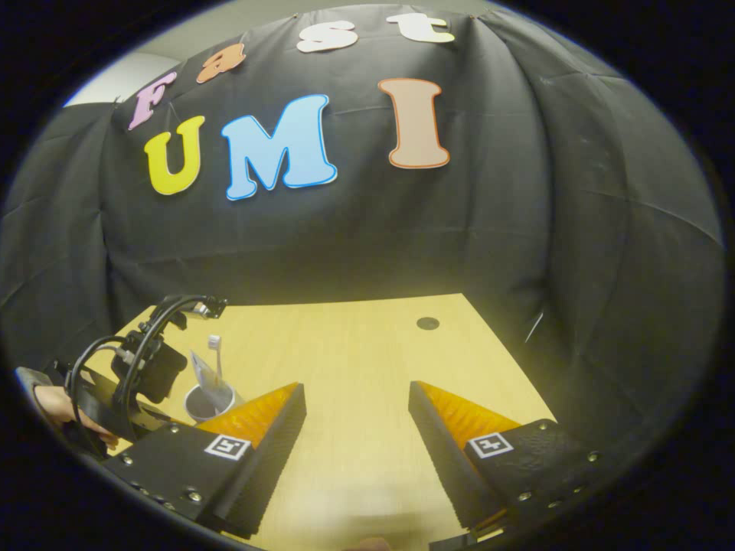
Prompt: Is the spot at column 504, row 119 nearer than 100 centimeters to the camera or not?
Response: yes

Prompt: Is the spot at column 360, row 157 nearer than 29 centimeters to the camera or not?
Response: no

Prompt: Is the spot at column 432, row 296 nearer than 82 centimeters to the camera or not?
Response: yes

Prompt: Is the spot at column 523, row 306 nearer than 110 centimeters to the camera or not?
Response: yes

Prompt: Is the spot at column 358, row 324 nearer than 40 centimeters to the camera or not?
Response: no

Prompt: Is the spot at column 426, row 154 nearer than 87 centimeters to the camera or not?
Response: yes

